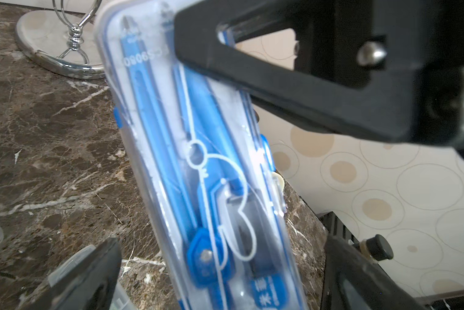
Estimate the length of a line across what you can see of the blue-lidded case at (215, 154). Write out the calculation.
True size ≈ 5.0 cm
Endpoints: (137, 181), (264, 138)
Size in pixels = sqrt((264 - 137)^2 + (181 - 138)^2) = 134 px
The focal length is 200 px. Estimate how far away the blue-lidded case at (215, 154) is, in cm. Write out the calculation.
Distance from the camera = focal length * true size / size in pixels = 200 * 5.0 / 134 = 7.5 cm
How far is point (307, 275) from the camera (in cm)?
37.4
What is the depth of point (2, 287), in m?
0.173
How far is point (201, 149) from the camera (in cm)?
7.6
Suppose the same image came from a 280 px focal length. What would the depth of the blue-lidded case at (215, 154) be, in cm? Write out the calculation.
Distance from the camera = focal length * true size / size in pixels = 280 * 5.0 / 134 = 10.4 cm
